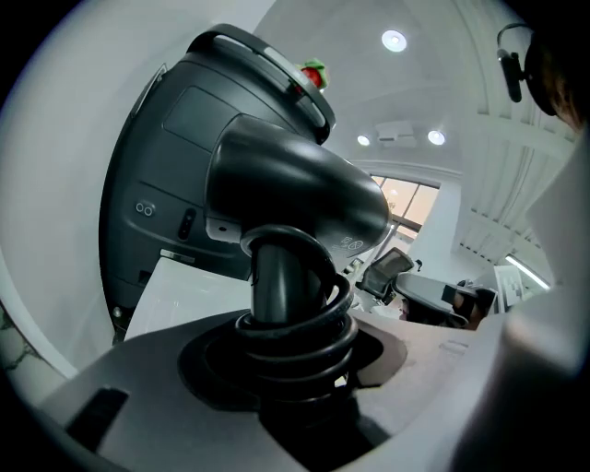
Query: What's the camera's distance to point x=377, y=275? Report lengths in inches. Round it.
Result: 56 in.
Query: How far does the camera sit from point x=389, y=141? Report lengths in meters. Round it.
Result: 4.03 m.
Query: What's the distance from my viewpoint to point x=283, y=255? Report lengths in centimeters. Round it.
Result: 9 cm.
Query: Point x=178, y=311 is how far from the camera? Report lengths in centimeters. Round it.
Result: 18 cm.
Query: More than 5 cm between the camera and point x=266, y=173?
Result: Yes.
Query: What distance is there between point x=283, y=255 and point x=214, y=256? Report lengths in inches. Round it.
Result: 15 in.
